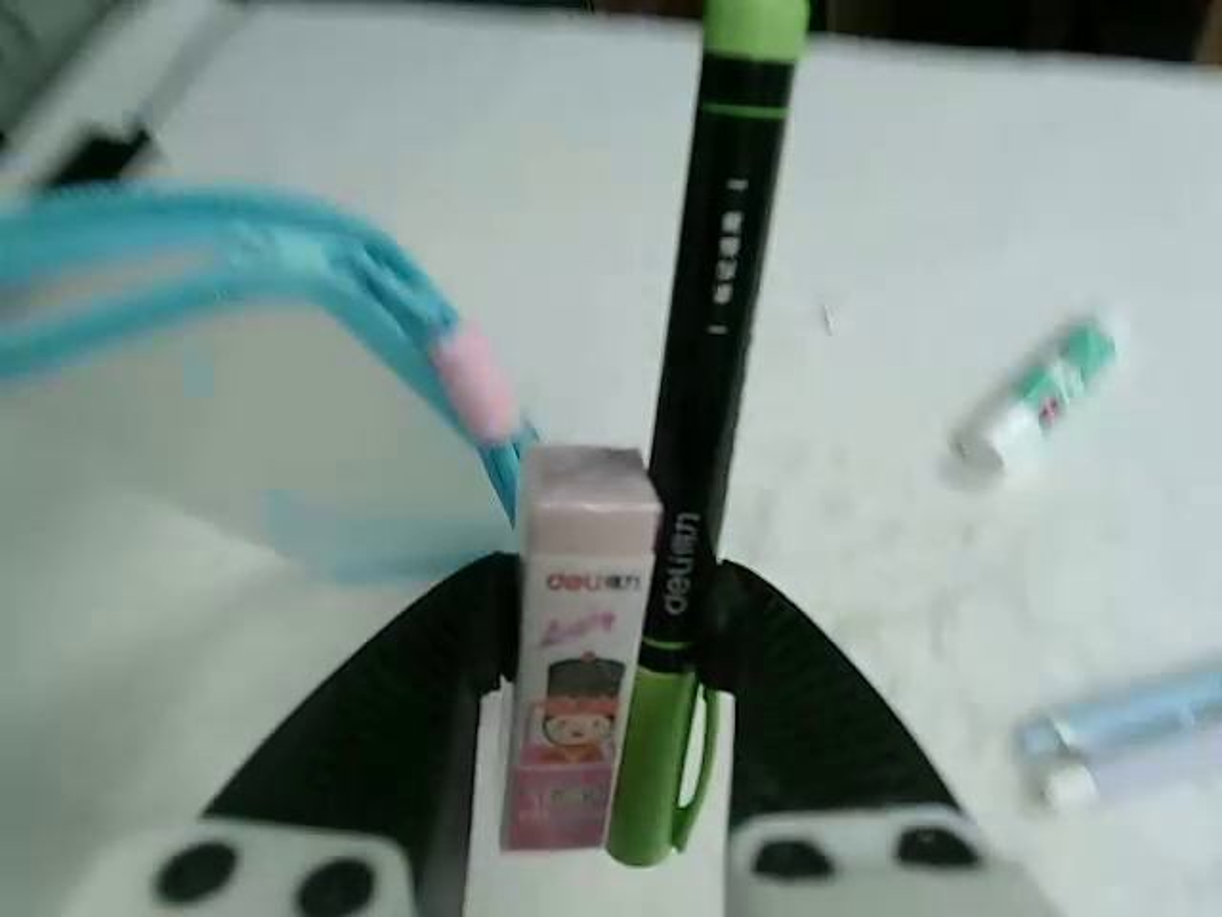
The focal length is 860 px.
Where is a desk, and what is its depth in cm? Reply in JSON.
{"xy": [915, 191], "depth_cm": 45.5}
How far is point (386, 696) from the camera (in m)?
0.101
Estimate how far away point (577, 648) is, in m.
0.128
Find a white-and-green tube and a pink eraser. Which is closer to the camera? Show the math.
White-and-green tube: at (1041, 390), depth: about 37.0 cm
Pink eraser: at (583, 650), depth: about 12.8 cm
Compare the depths: 12.8 < 37.0
Closer: pink eraser
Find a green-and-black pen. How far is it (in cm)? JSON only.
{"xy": [716, 285], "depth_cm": 11.3}
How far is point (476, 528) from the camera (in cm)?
39.1
